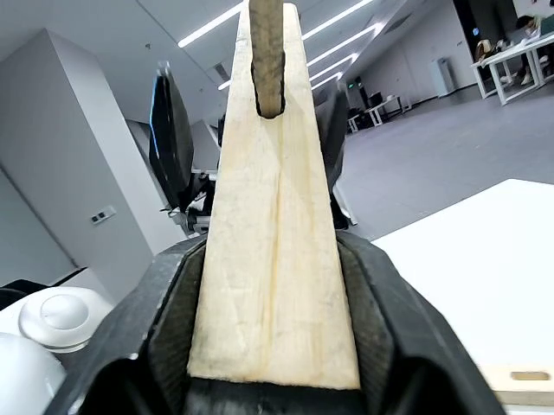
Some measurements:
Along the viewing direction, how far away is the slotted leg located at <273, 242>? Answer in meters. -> 0.081 meters.
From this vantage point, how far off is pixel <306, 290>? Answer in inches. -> 2.9 inches.
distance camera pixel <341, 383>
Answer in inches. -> 2.4 inches.
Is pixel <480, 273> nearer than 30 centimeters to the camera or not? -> No.
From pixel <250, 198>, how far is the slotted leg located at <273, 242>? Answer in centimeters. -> 1.8 centimeters.
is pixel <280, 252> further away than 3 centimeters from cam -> Yes.
